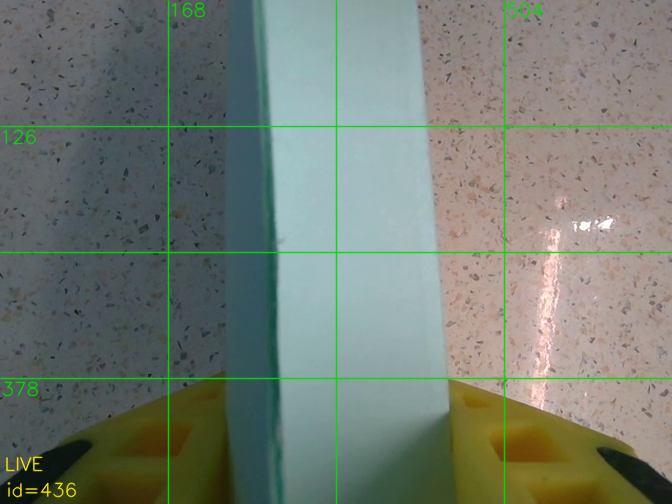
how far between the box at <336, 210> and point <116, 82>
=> About 7.1 in
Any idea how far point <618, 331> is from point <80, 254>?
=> About 9.4 in
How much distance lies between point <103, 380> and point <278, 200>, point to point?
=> About 5.9 in
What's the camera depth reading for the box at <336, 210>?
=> About 2.6 in
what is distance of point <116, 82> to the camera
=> About 7.6 in
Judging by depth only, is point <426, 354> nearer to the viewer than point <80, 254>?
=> Yep
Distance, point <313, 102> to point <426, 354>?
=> About 1.8 in
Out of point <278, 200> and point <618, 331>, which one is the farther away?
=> Point <618, 331>
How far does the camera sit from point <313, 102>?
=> About 2.7 in
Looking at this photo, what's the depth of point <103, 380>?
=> About 6.7 in
